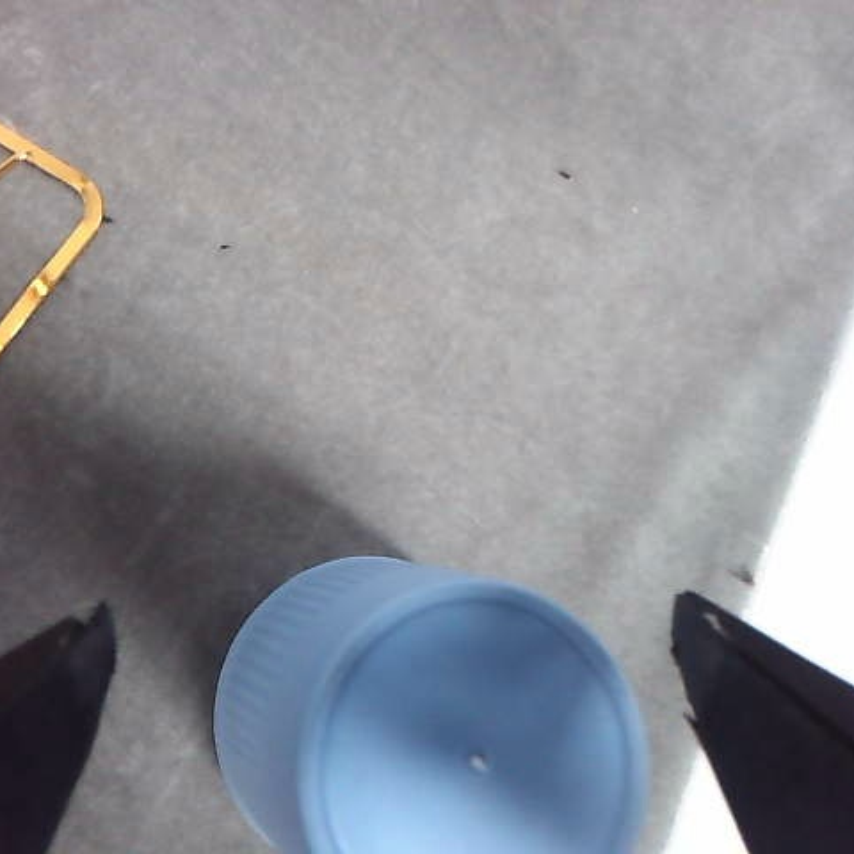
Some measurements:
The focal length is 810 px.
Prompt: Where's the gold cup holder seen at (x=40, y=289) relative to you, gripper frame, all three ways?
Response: Left: 11.4 centimeters / up: 2.2 centimeters / forward: 15.2 centimeters.

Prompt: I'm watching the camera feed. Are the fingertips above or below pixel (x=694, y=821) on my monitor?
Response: Above.

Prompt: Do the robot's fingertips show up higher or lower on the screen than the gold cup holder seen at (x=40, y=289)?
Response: Lower.

